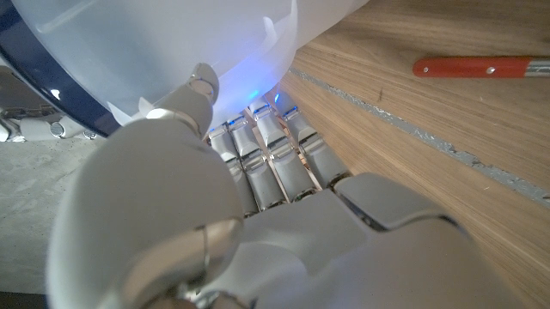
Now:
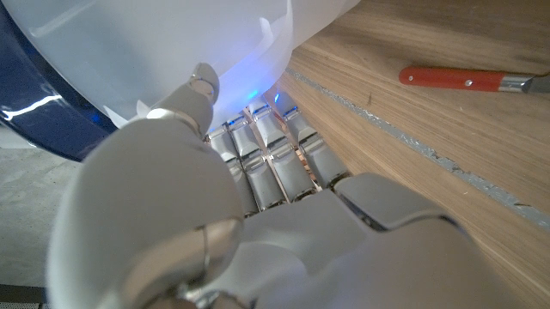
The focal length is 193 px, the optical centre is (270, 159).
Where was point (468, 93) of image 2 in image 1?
[490, 81]
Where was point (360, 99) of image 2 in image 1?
[370, 95]
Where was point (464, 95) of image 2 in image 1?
[485, 84]
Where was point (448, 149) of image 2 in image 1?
[466, 143]
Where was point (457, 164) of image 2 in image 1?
[477, 157]
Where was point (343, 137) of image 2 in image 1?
[352, 136]
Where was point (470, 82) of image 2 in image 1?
[492, 70]
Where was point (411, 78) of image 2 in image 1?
[426, 70]
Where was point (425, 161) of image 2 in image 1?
[442, 157]
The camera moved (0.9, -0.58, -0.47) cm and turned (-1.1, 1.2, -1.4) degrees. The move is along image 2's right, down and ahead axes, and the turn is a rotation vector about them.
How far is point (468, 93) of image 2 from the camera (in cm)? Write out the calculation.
Match in image 1: (490, 81)
Lens distortion: small, but non-square pixels can throw off triangulation
Estimated depth ~ 18.8 cm
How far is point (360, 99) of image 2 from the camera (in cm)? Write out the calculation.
Match in image 1: (370, 95)
Lens distortion: small
Without the rotation = (370, 95) rotated by (1.1, -1.2, 1.4) degrees = (367, 94)
Parallax in x = 367 - 360 = 7 px, too small to triangulate
Estimated depth ~ 32.3 cm
